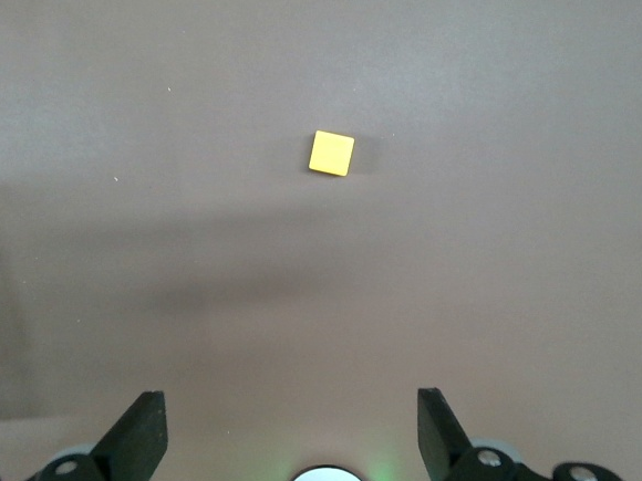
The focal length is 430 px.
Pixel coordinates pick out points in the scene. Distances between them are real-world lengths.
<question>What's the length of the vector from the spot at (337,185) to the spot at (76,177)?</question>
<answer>15.0 inches</answer>
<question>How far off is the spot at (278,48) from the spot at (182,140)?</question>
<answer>7.3 inches</answer>
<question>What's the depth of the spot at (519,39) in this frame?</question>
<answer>22.0 inches</answer>
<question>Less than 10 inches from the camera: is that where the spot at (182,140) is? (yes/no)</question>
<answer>No</answer>
